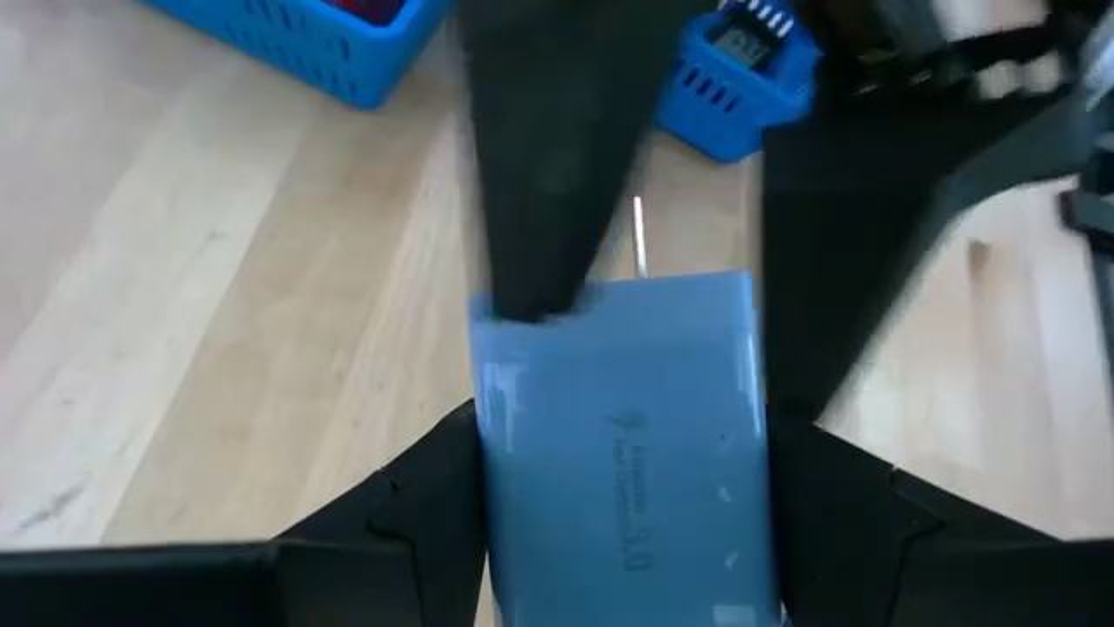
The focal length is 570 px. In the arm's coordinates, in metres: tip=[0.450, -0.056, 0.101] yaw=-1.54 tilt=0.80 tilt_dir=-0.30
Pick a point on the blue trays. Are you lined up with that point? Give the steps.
Blue trays: pixel (740, 79)
Going straight down, the gripper lands at: (613, 417)
Gap right in the image: about 0.075 m
Gap up in the image: about 0.146 m
Image right, in the arm's axes = (cos(yaw), sin(yaw)) = (cos(-1.54), sin(-1.54)) = (0.031, -1.000)
Image up, in the arm's axes = (-sin(yaw), cos(yaw)) = (1.000, 0.031)
Move = gap right * image right + gap up * image up = 0.075 * (0.031, -1.000) + 0.146 * (1.000, 0.031) = (0.148, -0.070) m
Target = tip + move = (0.450, -0.056) + (0.148, -0.070) = (0.598, -0.126) m
Length of the move = sqrt(0.148^2 + (-0.070)^2) = 0.164 m
Lined up (within 0.02 m)? 0.164 >= 0.02, so no
